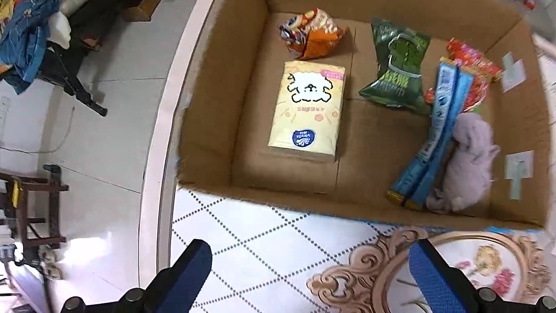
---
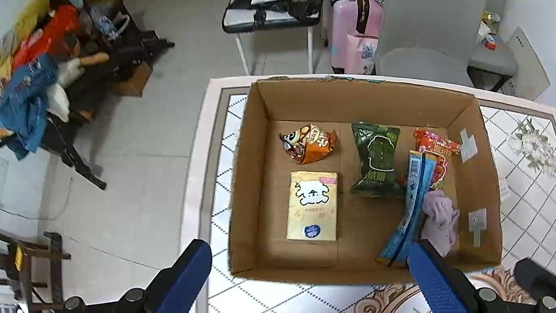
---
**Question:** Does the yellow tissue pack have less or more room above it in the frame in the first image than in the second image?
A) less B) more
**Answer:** A

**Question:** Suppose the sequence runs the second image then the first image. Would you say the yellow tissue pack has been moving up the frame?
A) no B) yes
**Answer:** B

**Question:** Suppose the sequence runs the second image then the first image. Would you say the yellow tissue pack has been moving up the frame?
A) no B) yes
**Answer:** B

